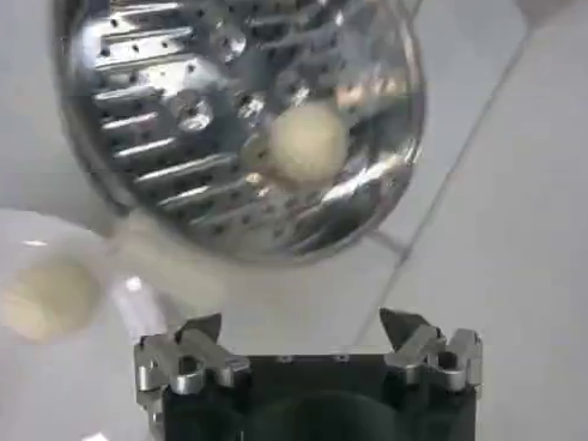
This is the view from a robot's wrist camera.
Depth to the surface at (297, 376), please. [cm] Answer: 12 centimetres
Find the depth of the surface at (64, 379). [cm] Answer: 39 centimetres
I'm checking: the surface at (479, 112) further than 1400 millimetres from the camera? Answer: nope
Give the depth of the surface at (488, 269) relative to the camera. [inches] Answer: 19 inches
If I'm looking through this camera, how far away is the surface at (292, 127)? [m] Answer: 0.33 metres
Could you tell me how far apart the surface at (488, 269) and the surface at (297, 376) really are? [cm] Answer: 44 centimetres
